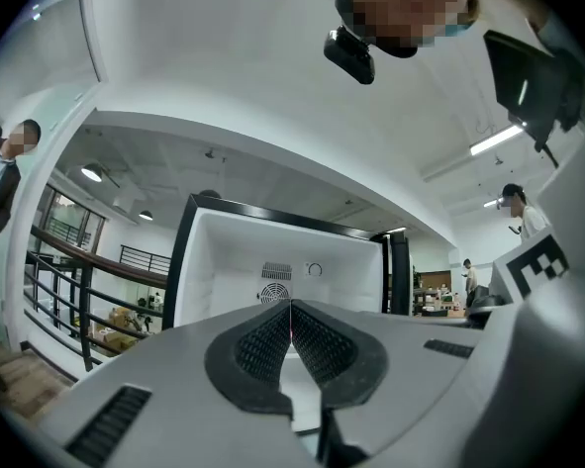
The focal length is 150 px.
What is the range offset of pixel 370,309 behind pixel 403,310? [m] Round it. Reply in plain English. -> The offset in depth of pixel 370,309 relative to pixel 403,310 is 0.05 metres.
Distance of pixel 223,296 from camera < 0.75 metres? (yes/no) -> Yes
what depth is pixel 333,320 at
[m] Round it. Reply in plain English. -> Relative to the camera, pixel 333,320 sits at a depth of 0.08 metres.
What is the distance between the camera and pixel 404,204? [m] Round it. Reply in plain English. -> Pixel 404,204 lies at roughly 1.89 metres from the camera.
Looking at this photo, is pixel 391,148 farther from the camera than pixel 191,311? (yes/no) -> Yes
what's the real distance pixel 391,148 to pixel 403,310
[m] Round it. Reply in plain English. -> The actual distance between pixel 391,148 and pixel 403,310 is close to 3.06 metres.
